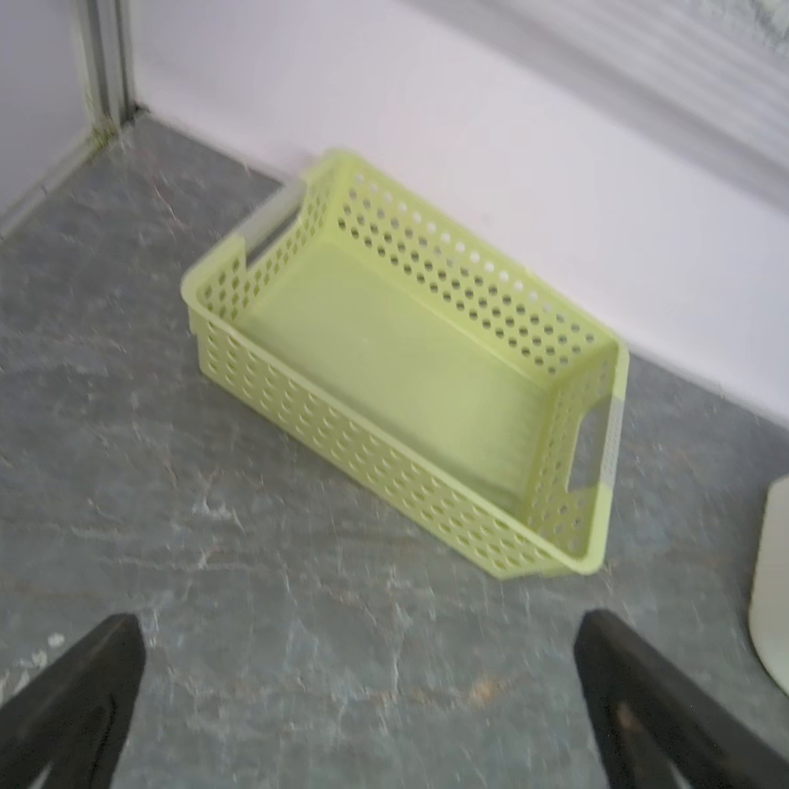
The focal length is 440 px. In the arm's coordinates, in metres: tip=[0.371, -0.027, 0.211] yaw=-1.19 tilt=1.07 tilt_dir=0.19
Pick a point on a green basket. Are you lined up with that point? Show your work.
Green basket: pixel (360, 444)
Going straight down, the gripper lands at: (232, 679)
Offset right in the picture ≈ 0.058 m
Offset up in the picture ≈ 0.118 m
Picture right, in the arm's axes = (cos(yaw), sin(yaw)) = (cos(-1.19), sin(-1.19)) = (0.372, -0.928)
Picture up, in the arm's axes = (-sin(yaw), cos(yaw)) = (0.928, 0.372)
Move = offset right · picture right + offset up · picture up = 0.058 · (0.372, -0.928) + 0.118 · (0.928, 0.372) = (0.131, -0.010) m
Goal = tip + move = (0.371, -0.027) + (0.131, -0.010) = (0.502, -0.037) m
Distance to move = √(0.131² + (-0.010)²) = 0.131 m
Lined up (within 0.02 m)? 0.131 ≥ 0.02, so no
